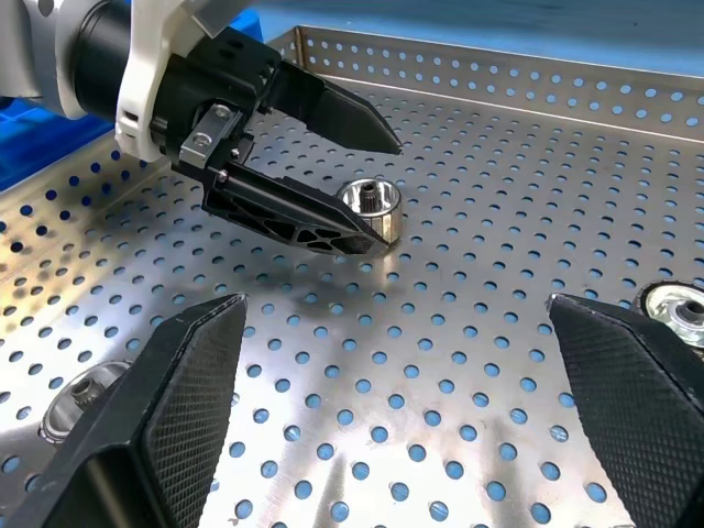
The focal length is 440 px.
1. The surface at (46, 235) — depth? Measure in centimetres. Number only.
26.3
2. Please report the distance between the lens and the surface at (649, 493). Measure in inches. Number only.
2.7
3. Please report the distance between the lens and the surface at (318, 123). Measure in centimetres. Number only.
24.0
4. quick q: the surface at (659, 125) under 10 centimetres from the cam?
No.
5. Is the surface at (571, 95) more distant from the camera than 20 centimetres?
Yes.
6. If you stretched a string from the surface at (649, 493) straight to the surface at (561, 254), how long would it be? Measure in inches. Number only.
7.2
